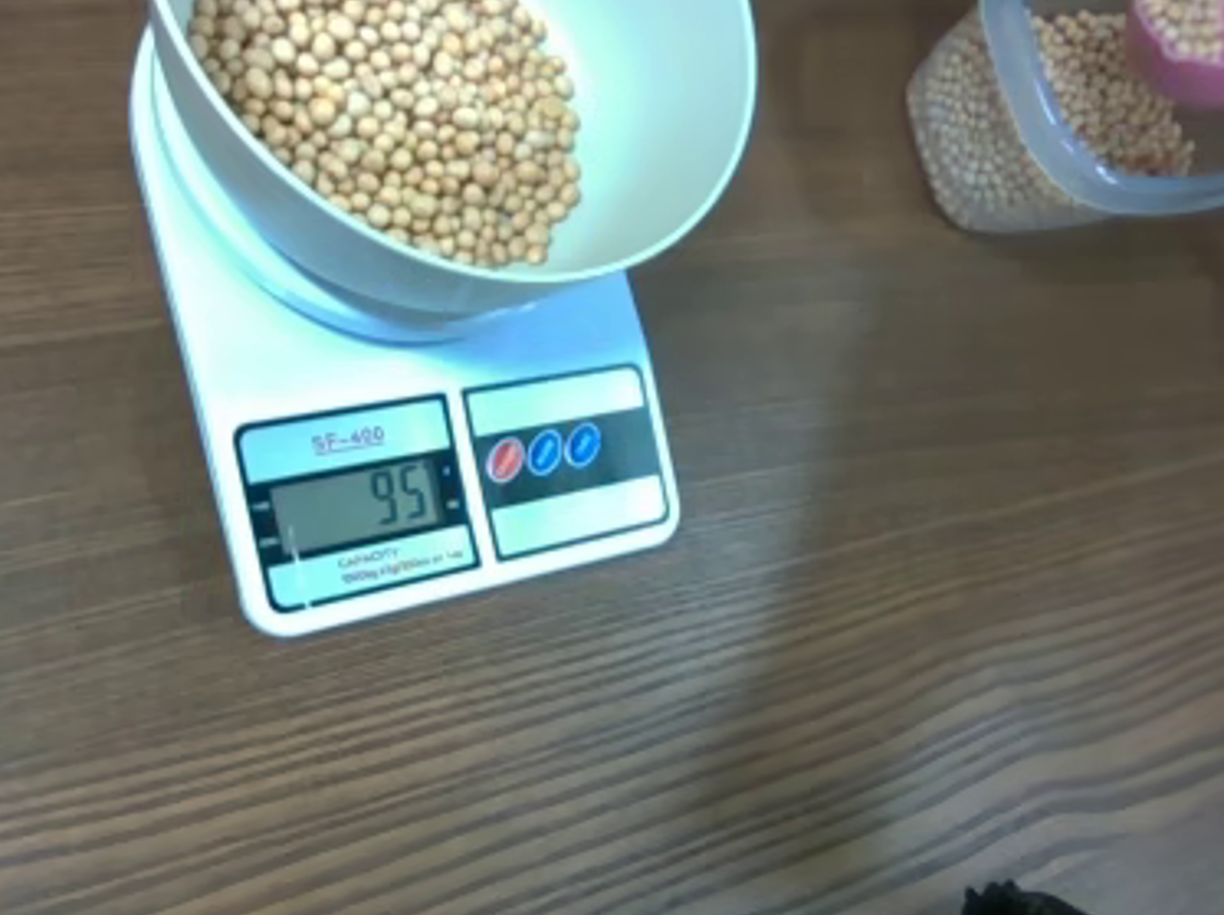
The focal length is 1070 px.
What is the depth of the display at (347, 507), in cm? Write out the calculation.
Actual span: about 5.0 cm
Endpoints: (276, 523), (437, 489)
Span in pixels = sqrt((437 - 276)^2 + (523 - 489)^2) = 165 px
Depth = focal length * actual span / span in pixels = 1070 * 5.0 / 165 = 32.4 cm
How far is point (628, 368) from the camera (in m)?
0.358
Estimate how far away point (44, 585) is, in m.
0.295
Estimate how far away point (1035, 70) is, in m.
0.391
